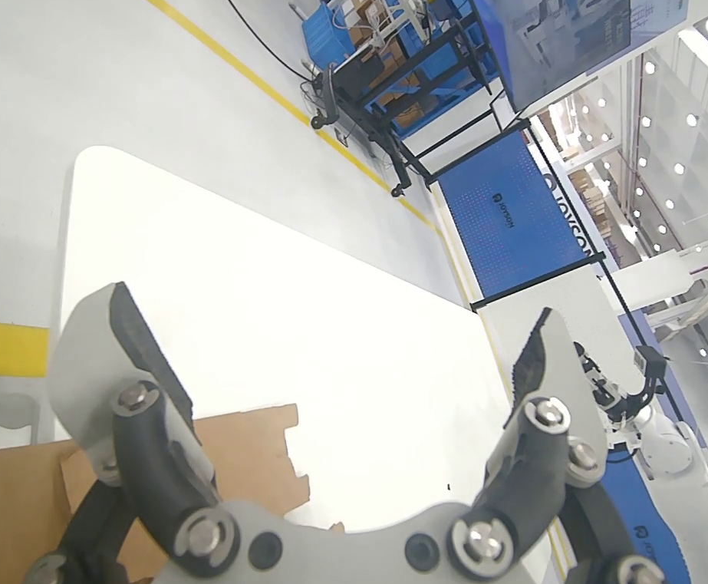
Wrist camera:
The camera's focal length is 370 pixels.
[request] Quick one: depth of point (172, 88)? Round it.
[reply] About 126 cm from the camera.
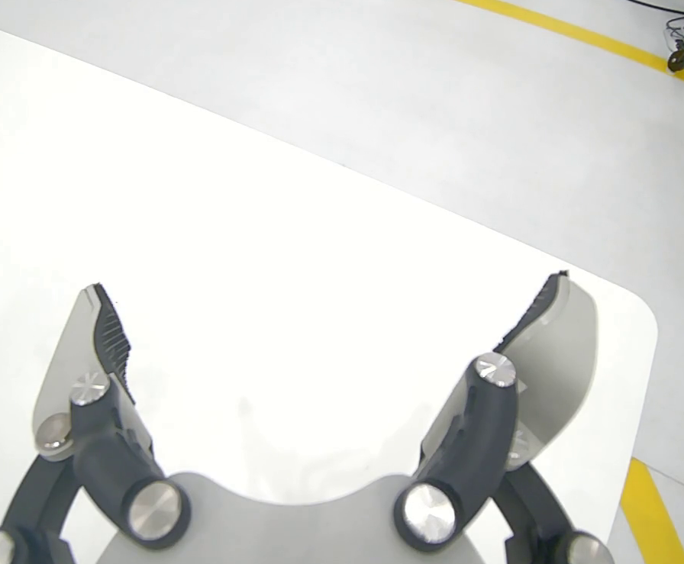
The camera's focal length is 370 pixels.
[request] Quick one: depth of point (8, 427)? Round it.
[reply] About 26 cm from the camera.
